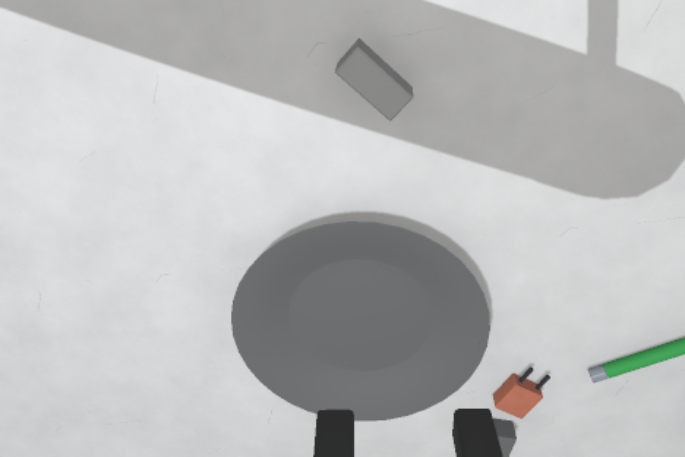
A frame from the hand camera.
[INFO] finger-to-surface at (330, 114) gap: 0.324 m
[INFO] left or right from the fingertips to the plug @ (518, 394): right
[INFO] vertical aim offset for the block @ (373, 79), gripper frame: up by 0.008 m
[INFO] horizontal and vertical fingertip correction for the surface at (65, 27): left by 0.213 m / up by 0.037 m
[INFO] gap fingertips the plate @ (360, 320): 0.391 m
